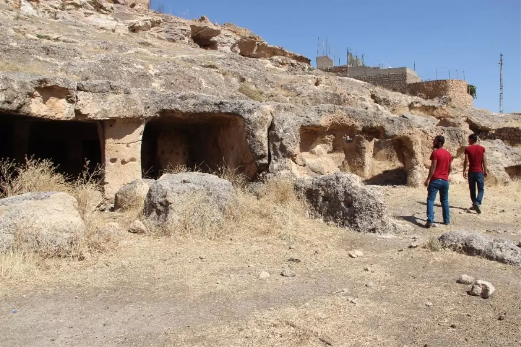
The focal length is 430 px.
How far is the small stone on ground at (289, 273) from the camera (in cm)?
411.7
